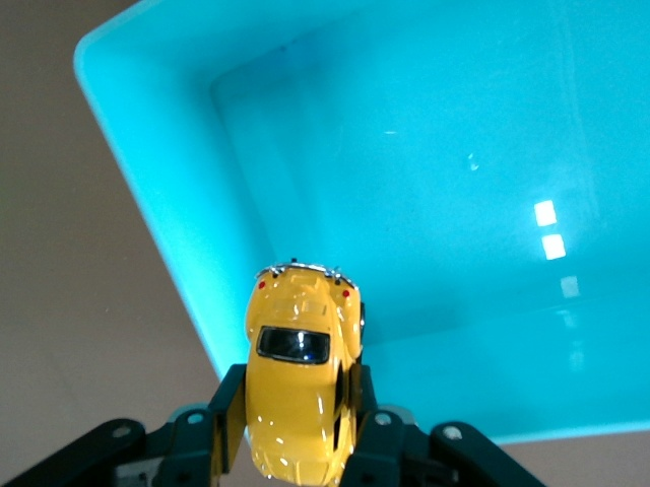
<question>How far do you reckon the surface at (149,114) is from the surface at (347,109)?
Options: 11.9 centimetres | 23.6 centimetres</question>
<answer>11.9 centimetres</answer>
<question>From the camera's point of view, is the surface at (126,195) more than 60 centimetres away?
Options: Yes | No</question>
<answer>No</answer>
<question>From the camera, how far is the surface at (347,109)?
Options: 52.9 centimetres | 25.6 centimetres</question>
<answer>25.6 centimetres</answer>
<question>Is the surface at (33,70) or is the surface at (72,447) the farther one from the camera?
Options: the surface at (33,70) | the surface at (72,447)</question>
<answer>the surface at (33,70)</answer>
<question>What is the distance between the camera and the surface at (447,402)?
Options: 11.4 centimetres | 42.4 centimetres | 81.9 centimetres | 22.0 centimetres</question>
<answer>22.0 centimetres</answer>
<question>At what distance from the camera does the surface at (149,114) appear?
Options: 5.5 centimetres | 10.7 centimetres | 20.7 centimetres | 40.3 centimetres</question>
<answer>20.7 centimetres</answer>
<question>how far away is the surface at (566,319) from the camera in this shot
Options: 25.0 centimetres | 37.3 centimetres | 55.5 centimetres | 16.8 centimetres</question>
<answer>25.0 centimetres</answer>
